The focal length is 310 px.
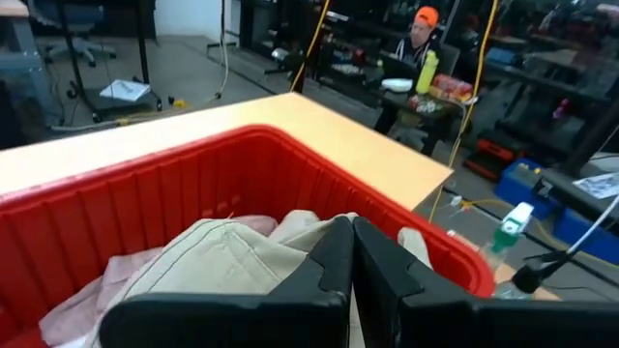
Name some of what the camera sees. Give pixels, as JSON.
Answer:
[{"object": "tan cloth", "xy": [300, 237]}]

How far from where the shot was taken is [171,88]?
3.22 meters

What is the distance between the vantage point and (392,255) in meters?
0.07

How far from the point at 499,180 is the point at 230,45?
413.1cm

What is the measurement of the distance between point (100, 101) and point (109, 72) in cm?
78.0

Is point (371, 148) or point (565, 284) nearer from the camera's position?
point (371, 148)

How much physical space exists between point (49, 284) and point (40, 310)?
1.51 inches

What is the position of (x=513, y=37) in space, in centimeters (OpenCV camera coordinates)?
(201.0, -140.2, 309.9)

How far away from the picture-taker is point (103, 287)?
1.333 ft

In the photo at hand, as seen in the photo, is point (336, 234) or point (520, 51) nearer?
point (336, 234)

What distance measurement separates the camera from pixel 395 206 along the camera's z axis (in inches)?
18.11

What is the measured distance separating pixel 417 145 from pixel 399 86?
71.0cm

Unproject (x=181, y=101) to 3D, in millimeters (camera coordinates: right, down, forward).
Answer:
(-1240, -714, 2956)

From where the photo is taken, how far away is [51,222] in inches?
13.89

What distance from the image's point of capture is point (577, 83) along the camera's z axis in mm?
2895

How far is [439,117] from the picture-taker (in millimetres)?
1877

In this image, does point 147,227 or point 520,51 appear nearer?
point 147,227

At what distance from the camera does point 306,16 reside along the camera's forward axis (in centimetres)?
200.6
